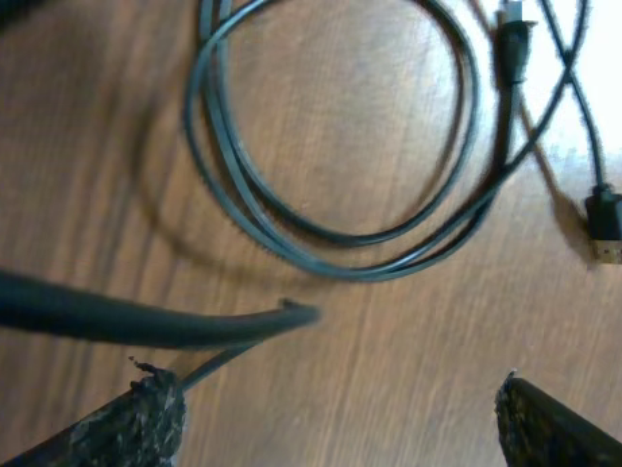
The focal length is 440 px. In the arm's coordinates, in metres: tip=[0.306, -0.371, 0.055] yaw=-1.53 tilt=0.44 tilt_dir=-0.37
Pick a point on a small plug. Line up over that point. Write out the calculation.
Small plug: at (609, 215)
Going straight down, the gripper lands at: (315, 328)
Gap right in the picture ≈ 0.110 m
Gap up in the picture ≈ 0.042 m
Picture right, in the arm's axes = (cos(yaw), sin(yaw)) = (cos(-1.53), sin(-1.53)) = (0.041, -0.999)
Picture up, in the arm's axes = (-sin(yaw), cos(yaw)) = (0.999, 0.041)
Move = gap right × picture right + gap up × picture up = 0.110 × (0.041, -0.999) + 0.042 × (0.999, 0.041) = (0.046, -0.108) m
New position = tip + move = (0.306, -0.371) + (0.046, -0.108) = (0.352, -0.479) m
Length of the move = √(0.046² + (-0.108)²) = 0.117 m
Lined up before moving (within 0.02 m)? 0.117 ≥ 0.02, so no
